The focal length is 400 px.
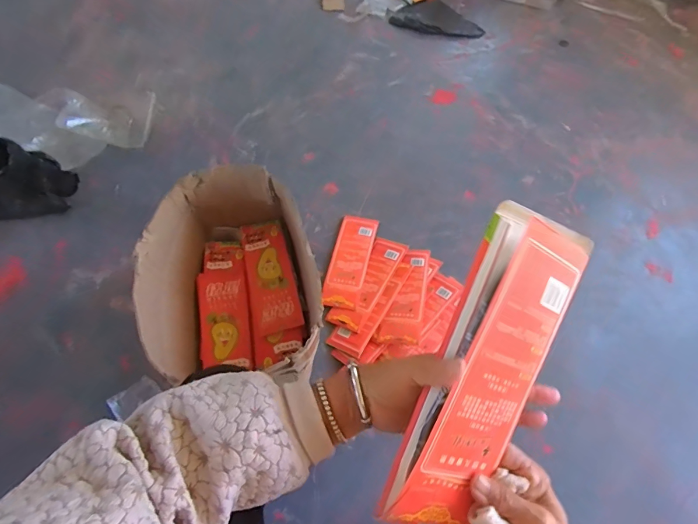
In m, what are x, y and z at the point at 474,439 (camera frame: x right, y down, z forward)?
(0.095, 0.134, 0.303)

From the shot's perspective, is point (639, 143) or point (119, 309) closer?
point (119, 309)

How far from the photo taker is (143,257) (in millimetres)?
651

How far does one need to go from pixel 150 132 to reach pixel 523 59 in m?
1.21

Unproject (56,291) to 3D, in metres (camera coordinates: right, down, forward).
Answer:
(-0.649, 0.065, 0.892)

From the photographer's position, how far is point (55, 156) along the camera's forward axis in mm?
990

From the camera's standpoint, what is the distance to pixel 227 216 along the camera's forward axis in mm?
807

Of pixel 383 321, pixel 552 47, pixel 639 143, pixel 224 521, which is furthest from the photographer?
pixel 552 47

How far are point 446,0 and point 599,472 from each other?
1549 millimetres

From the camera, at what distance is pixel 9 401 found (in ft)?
2.56

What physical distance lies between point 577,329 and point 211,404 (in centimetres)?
82.5

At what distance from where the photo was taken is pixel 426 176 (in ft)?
3.67

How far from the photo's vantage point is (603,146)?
1160 millimetres

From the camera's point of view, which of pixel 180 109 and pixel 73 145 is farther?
pixel 180 109

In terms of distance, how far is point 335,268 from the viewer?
928 mm

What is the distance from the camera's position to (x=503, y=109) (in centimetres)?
119.9

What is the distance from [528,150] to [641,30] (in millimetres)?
761

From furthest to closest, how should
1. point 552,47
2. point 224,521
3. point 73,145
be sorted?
1. point 552,47
2. point 73,145
3. point 224,521

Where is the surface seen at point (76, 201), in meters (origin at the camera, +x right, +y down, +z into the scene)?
(-0.679, -0.152, 1.001)

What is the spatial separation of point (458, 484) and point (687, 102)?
148.1cm

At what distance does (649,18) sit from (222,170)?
1.64m

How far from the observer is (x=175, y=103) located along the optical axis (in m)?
1.19
